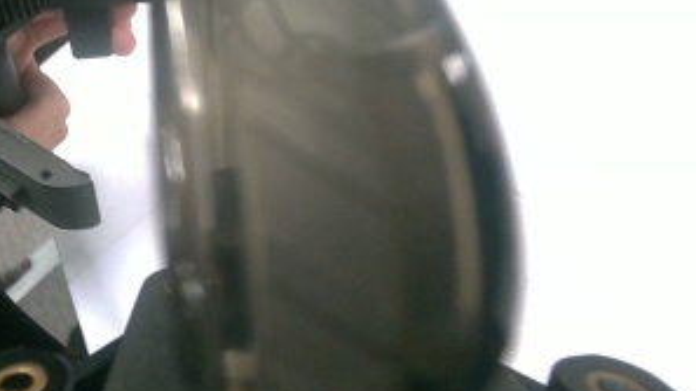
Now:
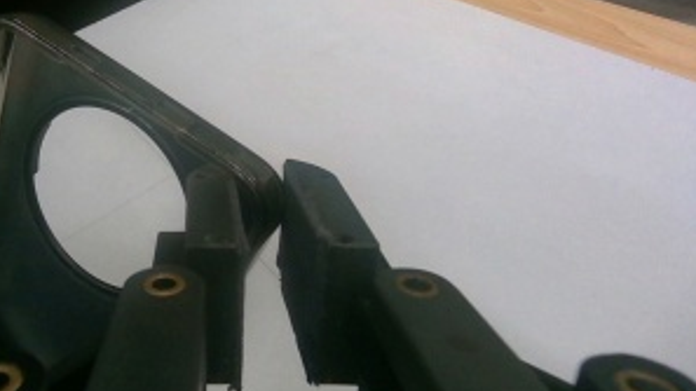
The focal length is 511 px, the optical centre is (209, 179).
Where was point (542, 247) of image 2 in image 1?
out of view
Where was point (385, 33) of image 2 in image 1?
out of view
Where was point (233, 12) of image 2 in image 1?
out of view
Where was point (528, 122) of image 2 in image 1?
out of view
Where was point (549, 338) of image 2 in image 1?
out of view
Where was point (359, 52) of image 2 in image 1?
out of view
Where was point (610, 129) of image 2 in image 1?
out of view
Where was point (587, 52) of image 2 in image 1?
out of view
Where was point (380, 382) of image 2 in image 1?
on the gripper
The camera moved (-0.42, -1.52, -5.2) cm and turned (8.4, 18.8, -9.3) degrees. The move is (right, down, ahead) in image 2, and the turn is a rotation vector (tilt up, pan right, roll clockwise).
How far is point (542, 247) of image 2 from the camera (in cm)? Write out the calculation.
Same point in image 1: out of view, so can't triangulate
Depth ≈ 27.1 cm
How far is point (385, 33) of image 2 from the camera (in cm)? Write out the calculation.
Same point in image 1: out of view, so can't triangulate
Depth ≈ 42.7 cm
